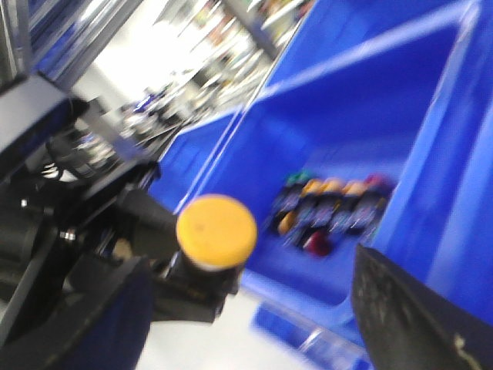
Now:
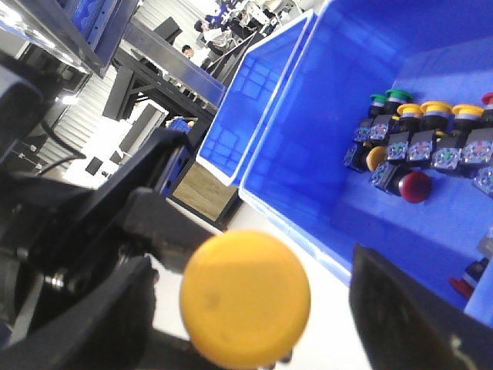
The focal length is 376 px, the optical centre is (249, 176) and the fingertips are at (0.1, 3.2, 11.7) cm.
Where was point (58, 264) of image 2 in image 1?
[70, 224]
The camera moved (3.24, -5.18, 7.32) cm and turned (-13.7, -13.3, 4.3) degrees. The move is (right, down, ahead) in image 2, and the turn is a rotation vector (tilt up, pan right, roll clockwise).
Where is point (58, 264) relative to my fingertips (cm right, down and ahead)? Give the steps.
Same point in image 1: (70, 224)
Lens distortion: small
With the camera's turn undone = (70, 224) rotated by (13.7, 13.3, -4.3) degrees = (169, 142)
Parallax in y = 142 − 264 = -122 px
Pixels from centre = 142 − 176 = -34 px
Depth = (focal length × move down − pixels from centre × move ahead) / parallax = (376 × (-5.18) − (-34) × 7.32) / (-122) = (-1947.68 − (-248.88)) / (-122) = -1698.8 / (-122) = 13.9 cm
Right of the camera = (x − centre x) × depth / focal length = (58 − 249) × 13.9 / 376 = -7.1 cm
Down from the camera = (y − centre y) × depth / focal length = (264 − 176) × 13.9 / 376 = 3.3 cm
Offset = (right, down, depth) − fingertips = (-7.1, 3.3, 13.9) − (0.1, 3.2, 11.7) = (-7.2, 0.1, 2.2) cm
Between the fingers? no
